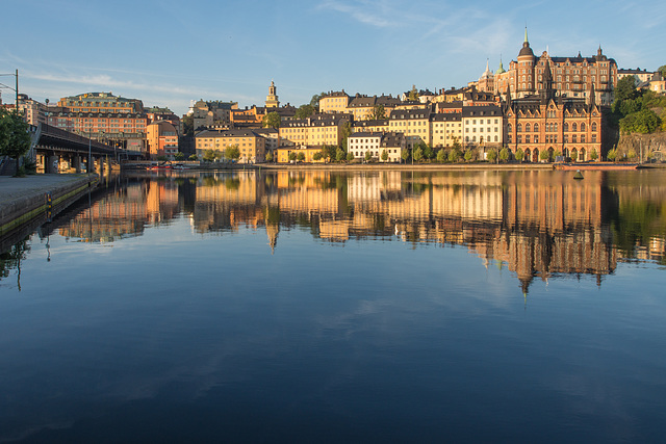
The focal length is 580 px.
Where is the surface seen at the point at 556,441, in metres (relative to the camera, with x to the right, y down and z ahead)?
(2.77, 2.72, 7.14)

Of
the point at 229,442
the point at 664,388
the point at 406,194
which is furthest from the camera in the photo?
the point at 406,194

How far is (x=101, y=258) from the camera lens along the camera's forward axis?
780 inches

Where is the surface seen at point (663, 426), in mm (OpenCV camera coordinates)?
(4281, 2656, 7461)

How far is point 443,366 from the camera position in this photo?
30.9ft

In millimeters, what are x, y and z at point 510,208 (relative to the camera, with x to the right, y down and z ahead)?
(11102, -847, 36031)

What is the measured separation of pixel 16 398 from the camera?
8.11 metres

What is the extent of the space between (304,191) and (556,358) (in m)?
47.1

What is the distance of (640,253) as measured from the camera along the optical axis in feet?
66.5

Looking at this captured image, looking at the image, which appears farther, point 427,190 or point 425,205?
point 427,190

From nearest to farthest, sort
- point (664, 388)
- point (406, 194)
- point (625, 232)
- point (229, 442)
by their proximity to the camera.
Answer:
point (229, 442), point (664, 388), point (625, 232), point (406, 194)

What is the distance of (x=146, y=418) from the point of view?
7.62m

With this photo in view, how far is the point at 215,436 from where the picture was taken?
7.17m

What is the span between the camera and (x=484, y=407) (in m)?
8.02

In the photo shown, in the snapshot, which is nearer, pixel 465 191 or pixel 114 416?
pixel 114 416

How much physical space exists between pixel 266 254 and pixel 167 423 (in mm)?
13220

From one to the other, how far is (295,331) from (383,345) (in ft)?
6.01

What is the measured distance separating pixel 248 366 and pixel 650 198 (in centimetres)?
4360

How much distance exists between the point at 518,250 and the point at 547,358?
11.4 m

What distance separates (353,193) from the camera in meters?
51.9

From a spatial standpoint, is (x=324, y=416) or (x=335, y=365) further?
(x=335, y=365)

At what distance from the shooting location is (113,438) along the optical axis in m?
7.12

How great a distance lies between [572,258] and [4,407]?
16810 mm
